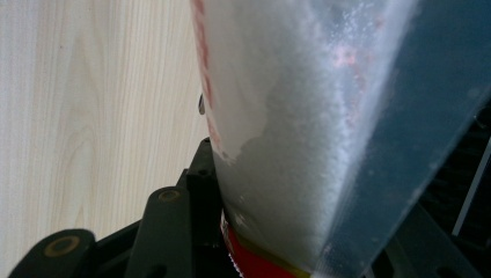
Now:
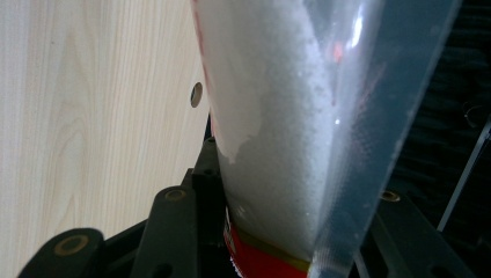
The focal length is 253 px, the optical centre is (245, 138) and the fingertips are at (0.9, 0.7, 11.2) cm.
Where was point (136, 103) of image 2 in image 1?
[145, 110]
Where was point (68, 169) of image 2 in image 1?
[77, 179]
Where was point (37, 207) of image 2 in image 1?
[45, 220]
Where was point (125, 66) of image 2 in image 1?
[134, 72]
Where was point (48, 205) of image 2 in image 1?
[56, 217]
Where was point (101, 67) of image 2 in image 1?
[110, 73]
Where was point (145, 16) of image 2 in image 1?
[153, 21]
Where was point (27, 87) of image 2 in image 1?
[35, 93]
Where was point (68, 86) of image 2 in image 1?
[77, 92]
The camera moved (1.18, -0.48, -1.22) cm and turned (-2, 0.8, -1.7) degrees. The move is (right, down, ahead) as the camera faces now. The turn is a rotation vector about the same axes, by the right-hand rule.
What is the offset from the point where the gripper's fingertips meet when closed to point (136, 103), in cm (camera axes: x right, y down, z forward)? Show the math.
Match in image 1: (145, 110)
Lens distortion: small
With the camera's turn undone = (145, 110) rotated by (2, -0.8, 1.7) degrees = (141, 98)
Disparity in x = 141 - 136 = 5 px, too small to triangulate
Estimated depth ~ 31.7 cm
Right of the camera = (x - centre x) * depth / focal length = (136 - 245) * 31.7 / 253 = -13.7 cm
Down from the camera = (y - centre y) * depth / focal length = (103 - 138) * 31.7 / 253 = -4.4 cm
From the fingertips = (right, down, depth) - fingertips = (-13.7, -4.4, 31.7) - (0.9, 0.7, 11.2) = (-14.6, -5.1, 20.5) cm
Would the fingertips close on that exact spot? no
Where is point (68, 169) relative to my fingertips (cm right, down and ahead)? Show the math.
Match in image 1: (77, 179)
Lens distortion: small
With the camera's turn undone = (77, 179) rotated by (2, -0.8, 1.7) degrees = (72, 165)
Disparity in x = 72 - 68 = 4 px, too small to triangulate
Estimated depth ~ 24.6 cm
Right of the camera = (x - centre x) * depth / focal length = (68 - 245) * 24.6 / 253 = -17.2 cm
Down from the camera = (y - centre y) * depth / focal length = (169 - 138) * 24.6 / 253 = 3.0 cm
From the fingertips = (right, down, depth) - fingertips = (-17.2, 3.0, 24.6) - (0.9, 0.7, 11.2) = (-18.1, 2.3, 13.4) cm
Would the fingertips close on that exact spot? no
